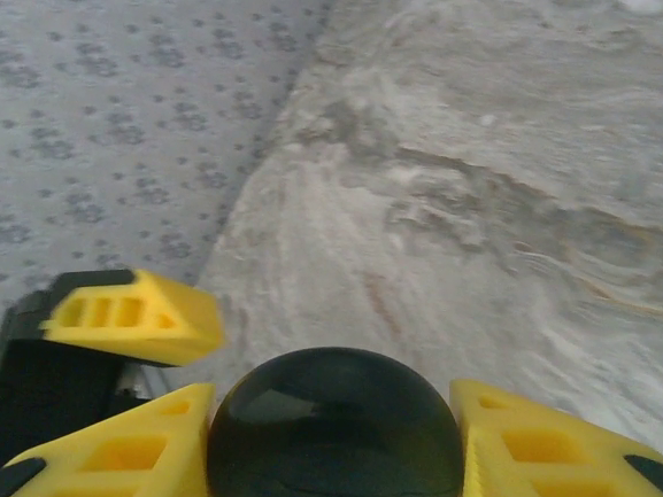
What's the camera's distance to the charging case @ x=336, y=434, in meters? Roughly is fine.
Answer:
0.07 meters.
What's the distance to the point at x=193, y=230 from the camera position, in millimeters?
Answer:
660 millimeters.
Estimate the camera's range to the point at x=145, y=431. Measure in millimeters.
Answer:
73 millimeters.
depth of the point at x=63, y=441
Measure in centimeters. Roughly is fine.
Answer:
7 centimeters.
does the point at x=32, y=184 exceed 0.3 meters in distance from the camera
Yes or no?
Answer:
Yes.
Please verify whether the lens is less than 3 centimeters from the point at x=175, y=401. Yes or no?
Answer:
No.
